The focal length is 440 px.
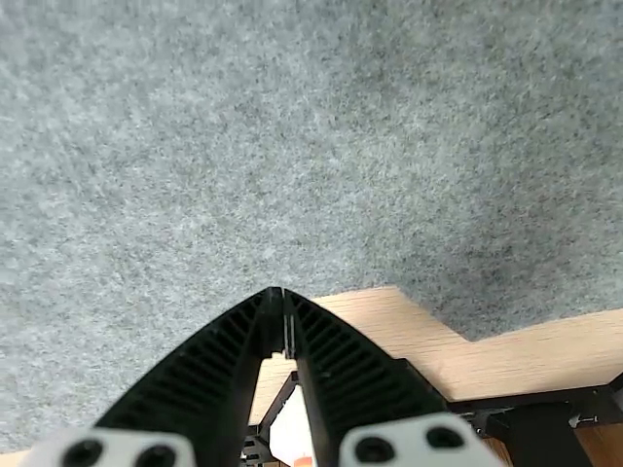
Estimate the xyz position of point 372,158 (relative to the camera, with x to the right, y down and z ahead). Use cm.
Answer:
(4.0, -3.9, 24.3)

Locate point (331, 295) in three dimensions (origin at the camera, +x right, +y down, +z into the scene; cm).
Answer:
(2.1, 4.4, 29.5)

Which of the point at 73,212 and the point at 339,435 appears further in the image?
the point at 73,212

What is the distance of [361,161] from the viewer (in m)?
0.245

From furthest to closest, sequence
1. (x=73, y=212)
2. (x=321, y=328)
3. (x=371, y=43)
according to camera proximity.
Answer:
1. (x=73, y=212)
2. (x=371, y=43)
3. (x=321, y=328)

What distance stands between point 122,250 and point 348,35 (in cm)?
18.2

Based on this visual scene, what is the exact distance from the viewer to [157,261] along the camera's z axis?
11.04 inches

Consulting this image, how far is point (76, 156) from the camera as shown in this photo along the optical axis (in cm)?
24.1

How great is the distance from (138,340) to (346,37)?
243 mm

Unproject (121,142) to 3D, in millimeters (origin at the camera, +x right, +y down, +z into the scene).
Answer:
(-95, -46, 237)

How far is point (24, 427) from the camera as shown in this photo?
0.368 m

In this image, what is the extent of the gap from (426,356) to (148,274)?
198mm

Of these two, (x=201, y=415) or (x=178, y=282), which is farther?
(x=178, y=282)

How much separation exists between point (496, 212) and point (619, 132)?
0.237 feet

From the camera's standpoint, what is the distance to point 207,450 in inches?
3.00

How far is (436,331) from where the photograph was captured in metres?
0.302

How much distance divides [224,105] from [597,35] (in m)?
0.183

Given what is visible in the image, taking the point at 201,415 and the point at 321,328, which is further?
the point at 321,328

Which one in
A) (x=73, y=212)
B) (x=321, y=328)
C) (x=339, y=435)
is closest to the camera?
(x=339, y=435)

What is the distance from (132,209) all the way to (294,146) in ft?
0.337

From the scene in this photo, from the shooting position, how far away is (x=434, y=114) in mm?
231

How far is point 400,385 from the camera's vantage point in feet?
0.296

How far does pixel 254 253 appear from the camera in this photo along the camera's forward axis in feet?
0.914
